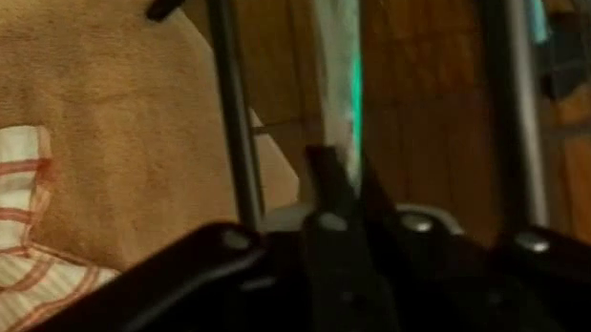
> Of the wooden floor seen at <418, 21> and pixel <105, 143>, which has the smaller depth? Tell me briefly.
Pixel <105, 143>, it seems.
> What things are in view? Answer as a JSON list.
["tan mat or rug", "cloth", "brown wooden surface", "black gripper", "dark upright bars", "clear and green strip"]
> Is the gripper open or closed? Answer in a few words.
Unclear from this view
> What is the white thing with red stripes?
It is a piece of cloth, like a kitchen towel.
